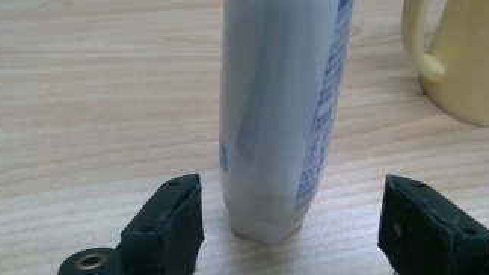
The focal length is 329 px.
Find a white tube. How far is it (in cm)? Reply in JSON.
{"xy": [284, 112], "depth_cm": 8.3}
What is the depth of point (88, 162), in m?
0.160
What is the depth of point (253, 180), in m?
0.101
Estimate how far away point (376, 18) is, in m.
0.256
